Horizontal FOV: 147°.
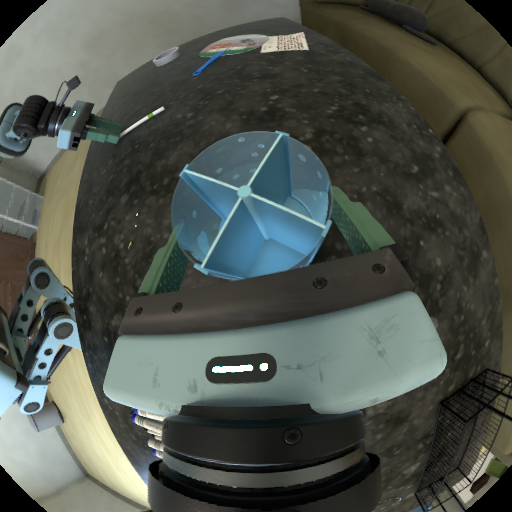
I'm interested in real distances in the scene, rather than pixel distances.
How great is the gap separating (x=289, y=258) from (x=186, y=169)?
126 mm

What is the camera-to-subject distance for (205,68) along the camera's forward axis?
0.30 meters

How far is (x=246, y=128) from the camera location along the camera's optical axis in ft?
0.79

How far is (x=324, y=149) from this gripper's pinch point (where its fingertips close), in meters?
0.15

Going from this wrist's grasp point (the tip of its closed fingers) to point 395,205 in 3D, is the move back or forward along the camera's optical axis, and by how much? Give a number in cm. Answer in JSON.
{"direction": "forward", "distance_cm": 3.6}

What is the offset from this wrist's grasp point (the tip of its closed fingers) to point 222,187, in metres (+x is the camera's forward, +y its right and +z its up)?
(-0.028, -0.021, 0.012)

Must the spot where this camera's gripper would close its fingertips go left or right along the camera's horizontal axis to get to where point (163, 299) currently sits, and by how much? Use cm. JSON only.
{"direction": "left", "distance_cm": 3.7}

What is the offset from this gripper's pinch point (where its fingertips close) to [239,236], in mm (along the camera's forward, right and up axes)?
(-13, -11, -18)

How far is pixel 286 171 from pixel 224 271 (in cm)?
9.9

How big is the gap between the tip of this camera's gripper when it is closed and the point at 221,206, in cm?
4.4

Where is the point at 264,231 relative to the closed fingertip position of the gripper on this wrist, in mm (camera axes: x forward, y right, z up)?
(27, 8, -10)

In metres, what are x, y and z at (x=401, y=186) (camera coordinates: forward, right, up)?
(0.186, 0.177, 0.084)

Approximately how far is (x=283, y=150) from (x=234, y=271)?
0.337 feet

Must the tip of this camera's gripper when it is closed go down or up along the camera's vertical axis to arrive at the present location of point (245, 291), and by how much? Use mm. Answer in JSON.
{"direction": "down", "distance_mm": 43}

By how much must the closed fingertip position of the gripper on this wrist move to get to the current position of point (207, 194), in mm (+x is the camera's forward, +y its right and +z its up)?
(9, -41, 20)

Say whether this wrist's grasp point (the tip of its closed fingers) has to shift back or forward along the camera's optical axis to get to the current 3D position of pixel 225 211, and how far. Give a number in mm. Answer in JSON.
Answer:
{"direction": "forward", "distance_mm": 41}

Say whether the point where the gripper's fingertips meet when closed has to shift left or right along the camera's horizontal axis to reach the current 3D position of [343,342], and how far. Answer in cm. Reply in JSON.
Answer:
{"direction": "right", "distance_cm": 2.2}

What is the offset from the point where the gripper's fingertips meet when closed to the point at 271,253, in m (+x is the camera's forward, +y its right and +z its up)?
(0.051, 0.016, -0.029)

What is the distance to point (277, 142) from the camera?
0.377 feet

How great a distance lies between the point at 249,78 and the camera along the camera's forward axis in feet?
0.87
